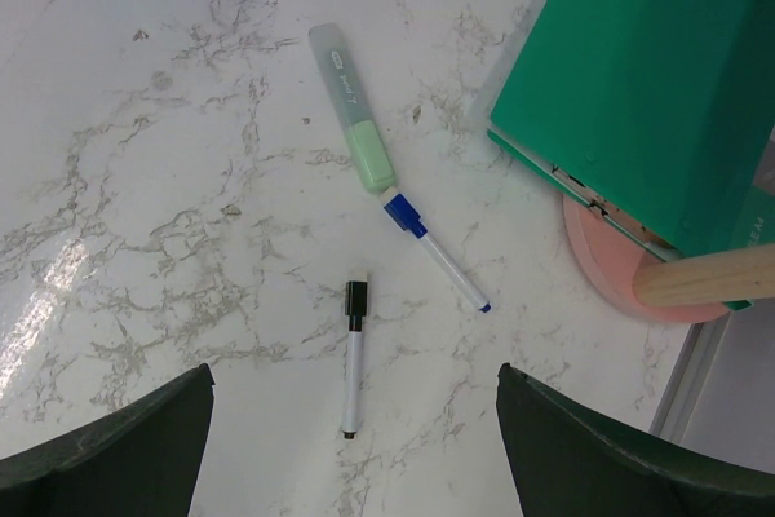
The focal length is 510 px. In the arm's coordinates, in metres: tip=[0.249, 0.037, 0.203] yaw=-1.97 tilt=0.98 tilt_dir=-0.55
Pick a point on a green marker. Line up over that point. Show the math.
Green marker: pixel (328, 44)
Where the gripper would land: (293, 370)
Offset right in the image ≈ 0.022 m
Offset up in the image ≈ 0.224 m
Image right, in the arm's axes = (cos(yaw), sin(yaw)) = (cos(-1.97), sin(-1.97)) = (-0.389, -0.921)
Image up, in the arm's axes = (-sin(yaw), cos(yaw)) = (0.921, -0.389)
Move = offset right × image right + offset up × image up = 0.022 × (-0.389, -0.921) + 0.224 × (0.921, -0.389) = (0.198, -0.107) m
New position = tip + move = (0.249, 0.037) + (0.198, -0.107) = (0.447, -0.070) m
Length of the move = √(0.198² + (-0.107)²) = 0.225 m
Already lined up (within 0.02 m)? 0.225 ≥ 0.02, so no
